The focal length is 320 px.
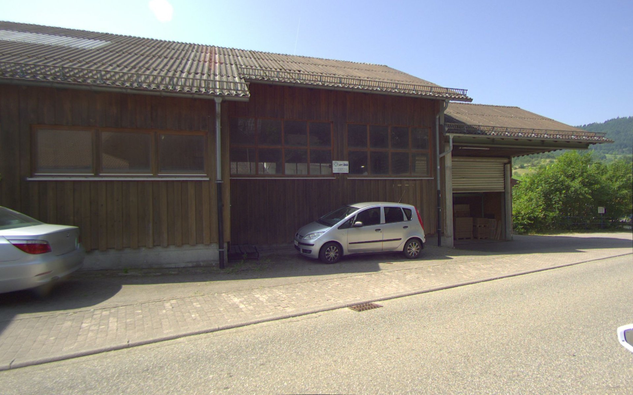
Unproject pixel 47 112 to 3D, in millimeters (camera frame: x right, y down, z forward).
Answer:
(-5705, -1778, 6830)

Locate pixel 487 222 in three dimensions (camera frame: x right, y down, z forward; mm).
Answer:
(10792, 1352, 20745)

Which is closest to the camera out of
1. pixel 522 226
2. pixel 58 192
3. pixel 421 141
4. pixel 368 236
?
pixel 58 192

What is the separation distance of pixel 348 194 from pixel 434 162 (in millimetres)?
3688

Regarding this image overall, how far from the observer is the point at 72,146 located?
8190 mm

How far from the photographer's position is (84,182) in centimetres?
701

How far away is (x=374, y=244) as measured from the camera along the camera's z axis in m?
8.94

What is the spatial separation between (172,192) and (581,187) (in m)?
30.3

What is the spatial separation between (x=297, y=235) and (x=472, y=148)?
12680 mm

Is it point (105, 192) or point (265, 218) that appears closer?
point (105, 192)

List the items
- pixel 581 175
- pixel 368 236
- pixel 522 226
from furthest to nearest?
pixel 581 175 → pixel 522 226 → pixel 368 236

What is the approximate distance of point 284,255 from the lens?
9.22m

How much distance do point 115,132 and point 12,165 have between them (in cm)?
230

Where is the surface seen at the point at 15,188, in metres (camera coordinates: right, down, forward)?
(-6.19, -0.22, 6.63)

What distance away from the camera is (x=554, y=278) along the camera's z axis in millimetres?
7051

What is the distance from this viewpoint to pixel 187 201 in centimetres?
759

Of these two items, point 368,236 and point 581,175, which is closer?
point 368,236

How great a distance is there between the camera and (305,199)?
426 inches

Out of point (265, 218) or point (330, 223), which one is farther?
point (265, 218)

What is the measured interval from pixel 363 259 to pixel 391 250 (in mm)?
1401

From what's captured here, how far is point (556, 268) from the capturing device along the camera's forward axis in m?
8.19

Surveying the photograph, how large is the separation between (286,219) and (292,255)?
5.56 ft

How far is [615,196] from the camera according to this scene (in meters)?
28.7
